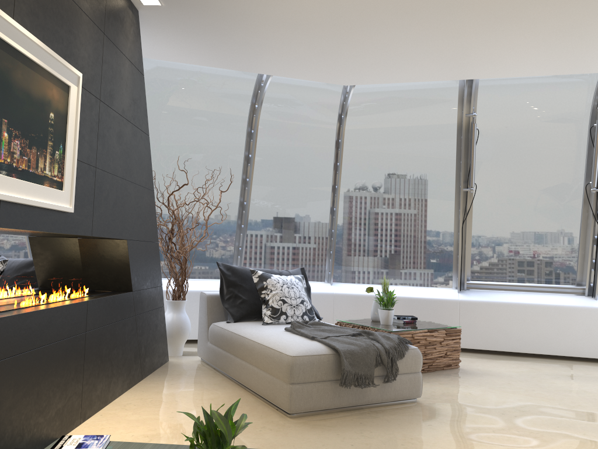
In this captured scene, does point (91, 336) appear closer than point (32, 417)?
No

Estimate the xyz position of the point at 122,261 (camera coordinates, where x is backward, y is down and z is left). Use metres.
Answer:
(-3.94, 0.28, 1.34)

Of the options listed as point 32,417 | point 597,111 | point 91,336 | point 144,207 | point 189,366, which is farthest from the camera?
point 597,111

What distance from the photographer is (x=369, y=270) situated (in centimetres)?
702

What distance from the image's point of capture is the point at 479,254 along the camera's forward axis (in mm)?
6609

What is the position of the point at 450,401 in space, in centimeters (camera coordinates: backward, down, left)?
(-401, 137, -117)

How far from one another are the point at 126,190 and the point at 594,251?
17.6 feet

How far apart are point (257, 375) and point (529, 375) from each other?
112 inches

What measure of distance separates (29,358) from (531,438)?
9.68 feet

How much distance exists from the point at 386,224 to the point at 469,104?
1802 mm

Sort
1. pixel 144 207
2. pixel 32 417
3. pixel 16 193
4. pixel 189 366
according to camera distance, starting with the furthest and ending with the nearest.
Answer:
pixel 189 366
pixel 144 207
pixel 32 417
pixel 16 193

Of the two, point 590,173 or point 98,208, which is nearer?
point 98,208

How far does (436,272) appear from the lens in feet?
22.3

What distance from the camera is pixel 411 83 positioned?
241 inches

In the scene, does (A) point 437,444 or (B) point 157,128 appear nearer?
(A) point 437,444

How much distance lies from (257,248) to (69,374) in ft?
12.8

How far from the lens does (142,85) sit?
410 cm

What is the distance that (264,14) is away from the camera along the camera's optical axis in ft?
12.9

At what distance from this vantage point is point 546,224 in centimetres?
633

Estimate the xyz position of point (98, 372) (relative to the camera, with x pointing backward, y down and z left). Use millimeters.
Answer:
(-3429, 976, 1328)

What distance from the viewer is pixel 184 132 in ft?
20.3

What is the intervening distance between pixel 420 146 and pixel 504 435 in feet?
13.1

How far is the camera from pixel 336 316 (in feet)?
21.7
